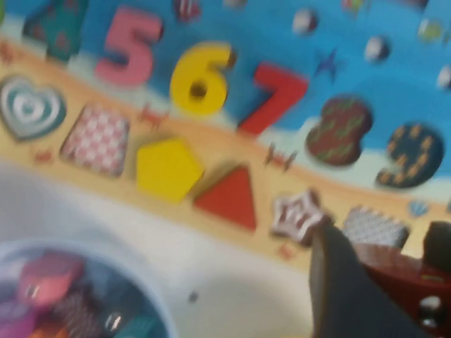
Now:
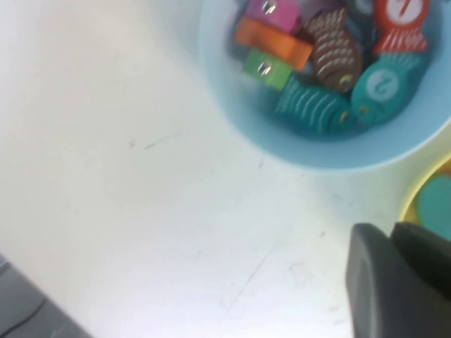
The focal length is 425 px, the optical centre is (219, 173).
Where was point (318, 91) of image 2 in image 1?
out of view
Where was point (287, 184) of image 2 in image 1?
out of view
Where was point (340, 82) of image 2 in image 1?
out of view
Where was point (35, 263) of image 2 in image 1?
out of view
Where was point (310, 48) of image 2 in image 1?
out of view
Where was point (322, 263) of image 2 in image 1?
out of view
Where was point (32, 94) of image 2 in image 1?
out of view
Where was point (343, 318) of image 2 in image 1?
out of view
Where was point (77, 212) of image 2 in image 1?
out of view
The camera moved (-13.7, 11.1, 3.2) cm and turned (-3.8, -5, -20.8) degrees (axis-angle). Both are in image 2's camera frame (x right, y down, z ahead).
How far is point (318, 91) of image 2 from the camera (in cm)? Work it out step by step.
Match in image 1: out of view, so can't triangulate
Depth ≈ 22.2 cm
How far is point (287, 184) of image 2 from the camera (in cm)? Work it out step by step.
Match in image 1: out of view, so can't triangulate
Depth ≈ 25.4 cm
